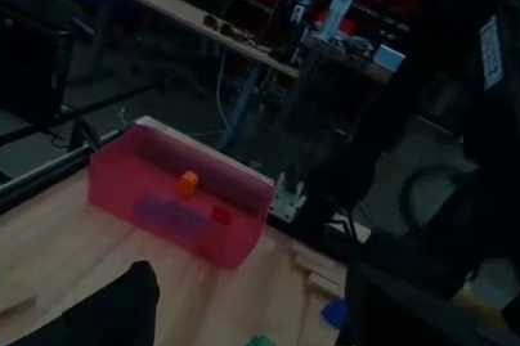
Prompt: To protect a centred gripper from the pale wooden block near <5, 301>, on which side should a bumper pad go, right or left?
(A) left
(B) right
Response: (A) left

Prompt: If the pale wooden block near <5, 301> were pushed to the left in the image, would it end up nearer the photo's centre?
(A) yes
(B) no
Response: (B) no

